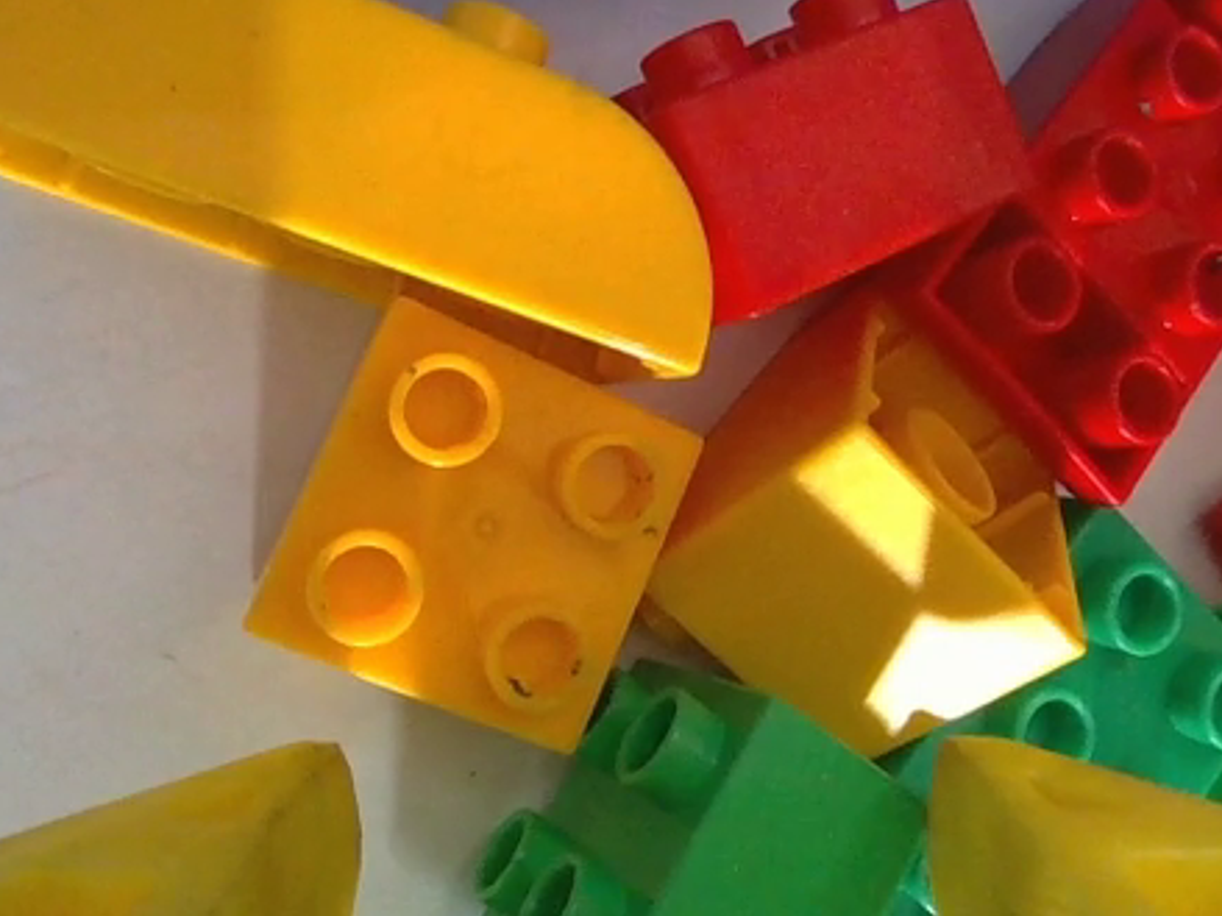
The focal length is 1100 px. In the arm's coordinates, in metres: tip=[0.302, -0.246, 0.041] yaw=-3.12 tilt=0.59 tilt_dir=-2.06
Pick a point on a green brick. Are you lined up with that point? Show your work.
Green brick: pixel (686, 909)
Going straight down, the gripper lands at: (640, 798)
Gap right in the image ≈ 0.001 m
Gap up in the image ≈ -0.007 m
Image right, in the arm's axes = (cos(yaw), sin(yaw)) = (cos(-3.12), sin(-3.12)) = (-1.000, -0.022)
Image up, in the arm's axes = (-sin(yaw), cos(yaw)) = (0.022, -1.000)
Move = gap right · image right + gap up · image up = 0.001 · (-1.000, -0.022) + (-0.007) · (0.022, -1.000) = (-0.001, 0.007) m
Target = tip + move = (0.302, -0.246) + (-0.001, 0.007) = (0.301, -0.239) m
Distance to move = √((-0.001)² + 0.007²) = 0.007 m
Lined up (within 0.02 m)? 0.007 < 0.02, so yes
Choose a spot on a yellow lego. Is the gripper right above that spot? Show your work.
Yellow lego: pixel (864, 558)
Going straight down, the gripper lands at: (640, 798)
Gap right in the image ≈ 0.020 m
Gap up in the image ≈ 0.020 m
Image right, in the arm's axes = (cos(yaw), sin(yaw)) = (cos(-3.12), sin(-3.12)) = (-1.000, -0.022)
Image up, in the arm's axes = (-sin(yaw), cos(yaw)) = (0.022, -1.000)
Move = gap right · image right + gap up · image up = 0.020 · (-1.000, -0.022) + 0.020 · (0.022, -1.000) = (-0.020, -0.020) m
Target = tip + move = (0.302, -0.246) + (-0.020, -0.020) = (0.282, -0.266) m
Distance to move = √((-0.020)² + (-0.020)²) = 0.028 m
Lined up (within 0.02 m)? 0.028 ≥ 0.02, so no
